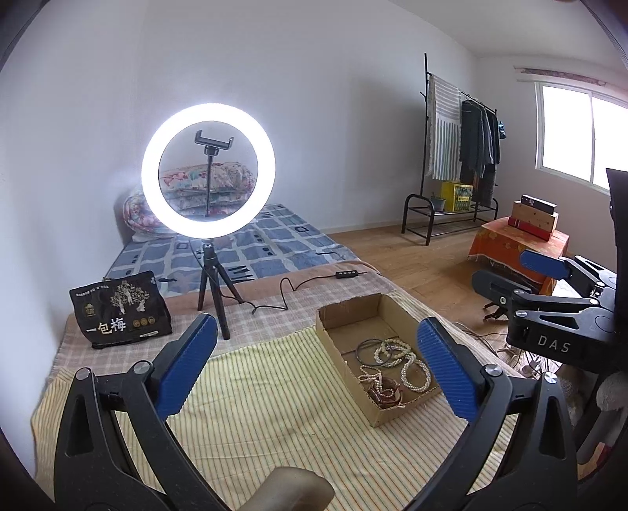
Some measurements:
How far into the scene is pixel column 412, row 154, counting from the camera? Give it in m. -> 2.129 meters
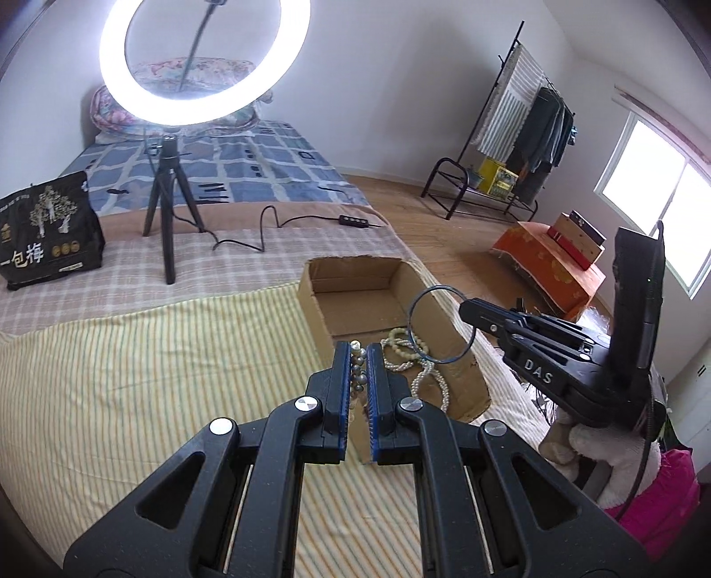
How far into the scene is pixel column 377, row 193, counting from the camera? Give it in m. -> 1.733 meters
